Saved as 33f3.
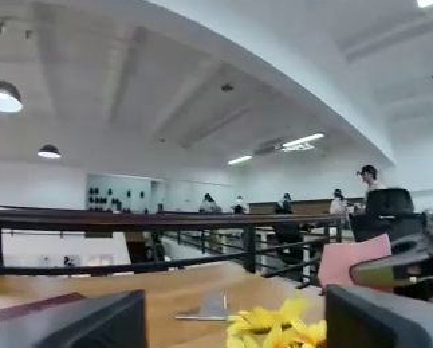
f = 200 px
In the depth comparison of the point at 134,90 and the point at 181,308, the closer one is the point at 181,308.
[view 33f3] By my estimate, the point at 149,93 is 4.09 m from the camera.
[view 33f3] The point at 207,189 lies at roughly 5.84 m from the camera.
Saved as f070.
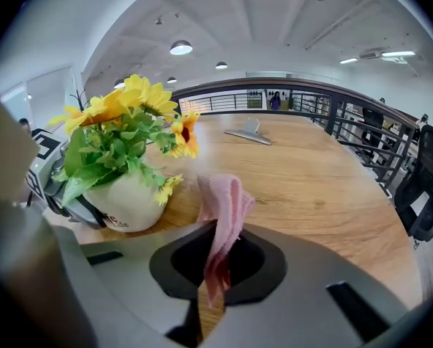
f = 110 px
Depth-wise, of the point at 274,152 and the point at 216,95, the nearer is the point at 274,152.
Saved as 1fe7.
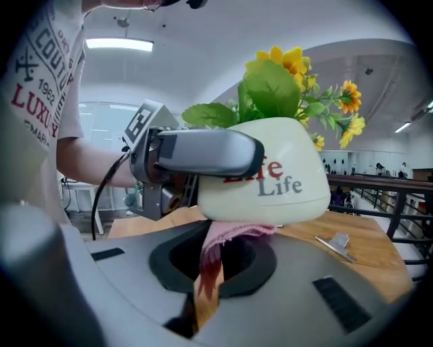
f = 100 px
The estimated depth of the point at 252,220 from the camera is 0.06 m.
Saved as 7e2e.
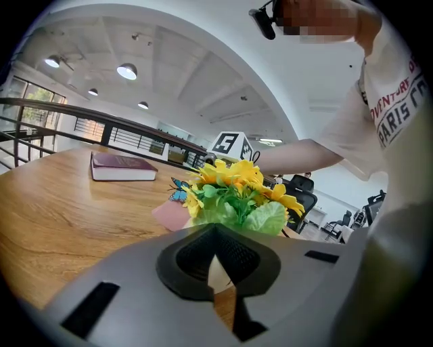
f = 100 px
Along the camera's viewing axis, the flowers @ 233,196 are 0.12 m out.
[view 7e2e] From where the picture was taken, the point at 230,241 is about 0.08 m away.
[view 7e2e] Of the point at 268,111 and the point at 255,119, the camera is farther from the point at 255,119.
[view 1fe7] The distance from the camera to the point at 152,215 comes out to 0.11 m.
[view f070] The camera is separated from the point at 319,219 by 0.11 m.
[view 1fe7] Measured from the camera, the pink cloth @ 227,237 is 0.06 m away.
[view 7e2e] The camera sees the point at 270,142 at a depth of 4.75 m.
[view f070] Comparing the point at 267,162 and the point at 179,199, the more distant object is the point at 267,162.
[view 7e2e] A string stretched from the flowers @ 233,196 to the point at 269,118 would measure 4.36 m.
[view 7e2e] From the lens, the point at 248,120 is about 4.11 m away.
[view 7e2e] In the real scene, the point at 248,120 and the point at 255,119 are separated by 0.32 m, point to point.
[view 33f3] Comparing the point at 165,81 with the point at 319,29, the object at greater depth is the point at 165,81.
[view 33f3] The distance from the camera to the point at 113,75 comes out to 3.53 m.
